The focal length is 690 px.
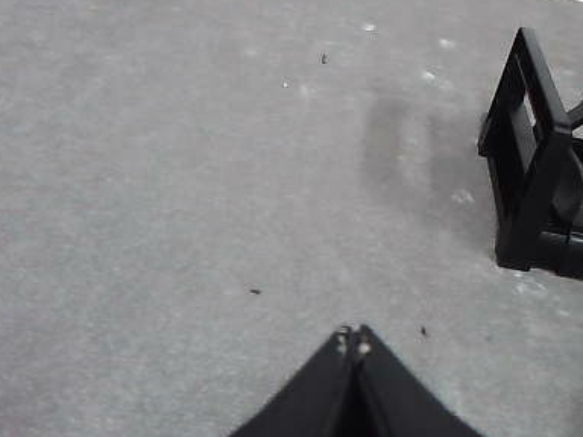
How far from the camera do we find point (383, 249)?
32.4 centimetres

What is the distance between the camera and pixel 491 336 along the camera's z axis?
0.945ft

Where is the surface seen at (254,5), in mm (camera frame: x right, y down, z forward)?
(-29, -166, 540)

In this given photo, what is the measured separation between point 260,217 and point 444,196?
104 mm

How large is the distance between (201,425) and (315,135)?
204 millimetres

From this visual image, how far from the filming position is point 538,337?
11.44 inches

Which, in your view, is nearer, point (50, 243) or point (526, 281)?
point (50, 243)

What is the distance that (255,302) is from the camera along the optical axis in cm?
28.5

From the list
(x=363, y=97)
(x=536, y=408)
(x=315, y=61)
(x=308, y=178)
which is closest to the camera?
(x=536, y=408)

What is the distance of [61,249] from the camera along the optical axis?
0.295 m

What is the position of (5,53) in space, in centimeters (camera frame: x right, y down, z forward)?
(-16.7, -9.7, 42.1)

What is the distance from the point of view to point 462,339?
284 mm

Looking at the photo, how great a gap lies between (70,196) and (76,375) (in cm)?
10.3

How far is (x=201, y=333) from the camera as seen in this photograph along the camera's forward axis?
269mm

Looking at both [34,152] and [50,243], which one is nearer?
[50,243]

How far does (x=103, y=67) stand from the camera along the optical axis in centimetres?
42.5

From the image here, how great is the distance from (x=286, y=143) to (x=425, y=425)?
304 mm

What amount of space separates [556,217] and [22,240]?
242 millimetres

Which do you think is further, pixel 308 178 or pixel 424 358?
pixel 308 178

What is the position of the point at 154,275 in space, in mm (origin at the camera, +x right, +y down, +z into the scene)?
(-56, 23, 290)

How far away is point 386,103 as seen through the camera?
44.3 centimetres

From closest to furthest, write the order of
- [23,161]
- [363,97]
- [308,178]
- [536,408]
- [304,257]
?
[536,408], [304,257], [23,161], [308,178], [363,97]

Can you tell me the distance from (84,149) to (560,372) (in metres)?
0.247
